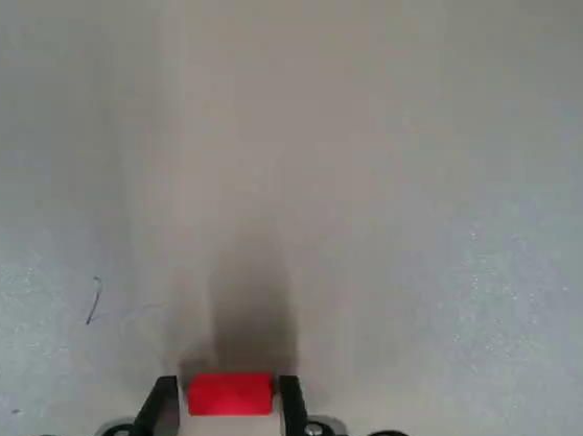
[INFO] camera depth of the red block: 14.9 centimetres.
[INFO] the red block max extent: 3.2 centimetres.
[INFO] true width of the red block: 1.5 centimetres.
